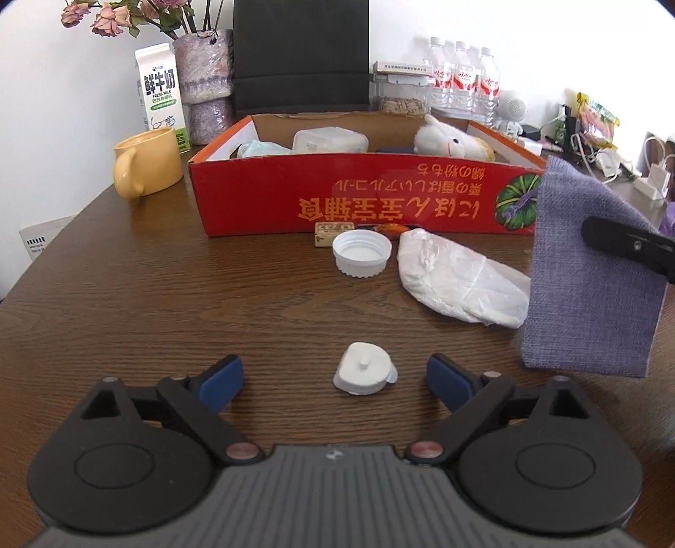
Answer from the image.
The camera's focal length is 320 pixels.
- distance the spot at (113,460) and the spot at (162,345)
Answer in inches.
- Approximately 5.5 in.
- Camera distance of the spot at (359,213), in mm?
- 253 mm.
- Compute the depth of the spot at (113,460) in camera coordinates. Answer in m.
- It's 0.046 m away.
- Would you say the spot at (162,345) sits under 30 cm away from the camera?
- yes
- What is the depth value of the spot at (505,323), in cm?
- About 17.4 cm.
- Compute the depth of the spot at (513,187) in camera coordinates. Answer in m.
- The camera is 0.235 m from the spot at (513,187).
